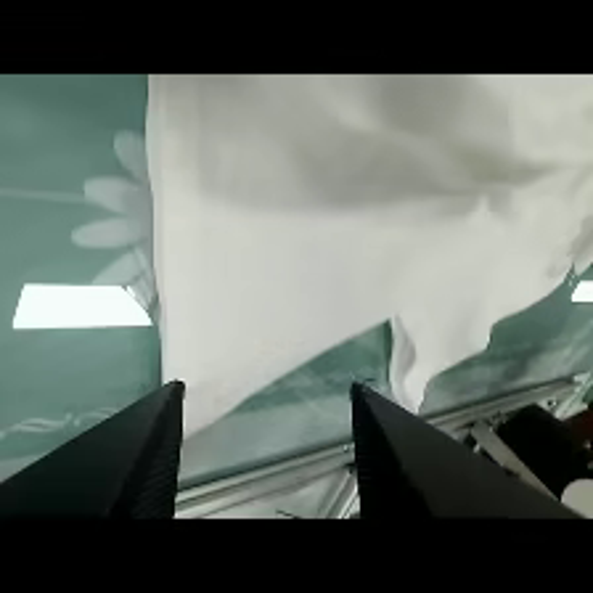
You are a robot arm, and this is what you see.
A string stretched from point 136,244 to point 27,334 would measure 5.6cm.
The estimated depth of point 215,303 from the camera is 30.7cm.
The direct distance between point 557,414 and point 117,197 works out to 76.8cm.
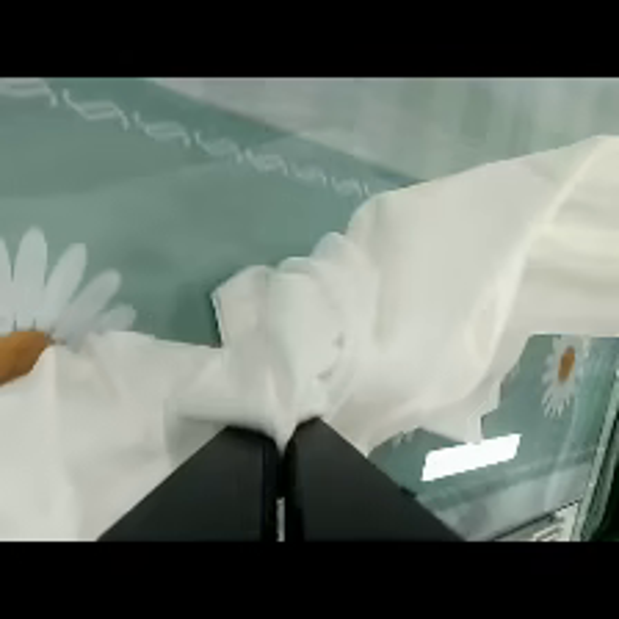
A string stretched from point 609,440 to point 205,147 would measure 76.9cm.
The estimated depth of point 609,440 from the camera is 88.8cm.
The direct distance between point 136,153 and point 172,324 works out to 8.6cm.
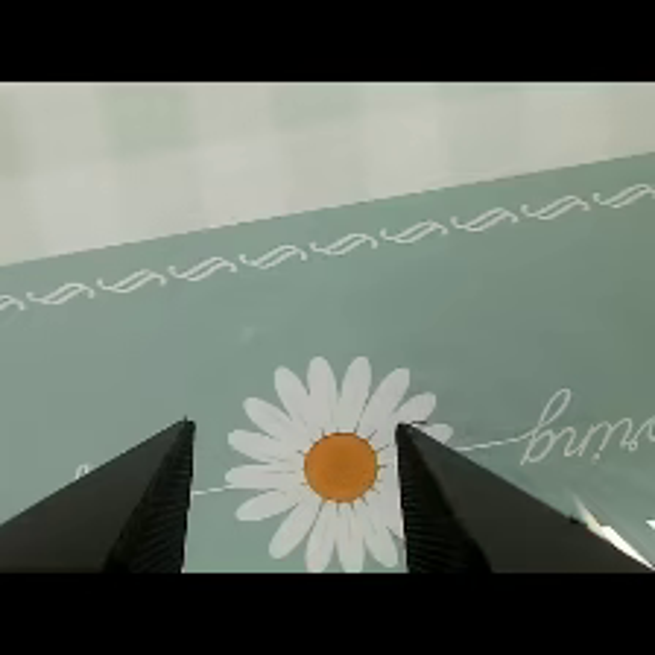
A string stretched from point 349,185 to point 226,191 would measure 5.8cm.
The estimated depth of point 92,443 from the camera is 35.5cm.
The direct distance between point 92,443 and point 533,331 works out to 22.9cm.
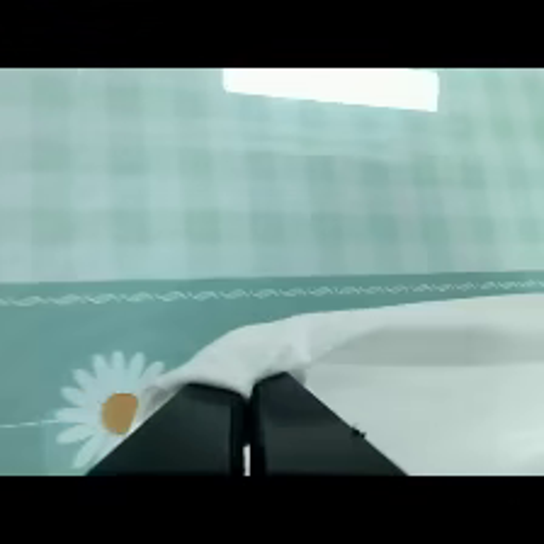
A string stretched from point 438,193 to point 88,154 would measure 43.4cm.
The estimated depth of point 151,319 from the camera is 57.7cm.
The direct distance between point 151,319 and point 346,236 works out to 25.1cm.
